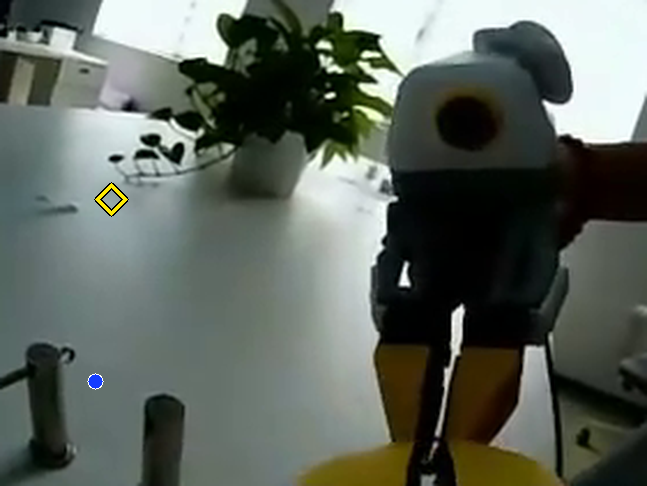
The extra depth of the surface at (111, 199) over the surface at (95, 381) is 32.1cm.
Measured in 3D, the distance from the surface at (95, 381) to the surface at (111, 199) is 37.6cm.
